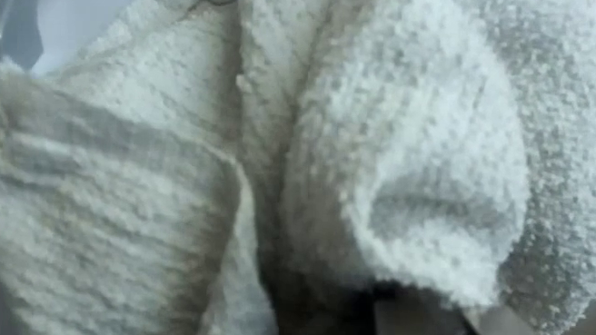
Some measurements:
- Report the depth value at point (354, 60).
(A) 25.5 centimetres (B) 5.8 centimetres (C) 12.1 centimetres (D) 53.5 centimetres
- C
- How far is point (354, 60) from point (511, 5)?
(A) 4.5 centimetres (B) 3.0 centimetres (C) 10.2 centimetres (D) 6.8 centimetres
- B
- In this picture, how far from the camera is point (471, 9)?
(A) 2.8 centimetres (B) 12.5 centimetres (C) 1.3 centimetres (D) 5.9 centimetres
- B
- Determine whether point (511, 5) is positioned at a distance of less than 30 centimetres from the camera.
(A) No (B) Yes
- B
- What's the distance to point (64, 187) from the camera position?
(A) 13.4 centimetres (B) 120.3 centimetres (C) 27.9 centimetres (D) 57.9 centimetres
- A
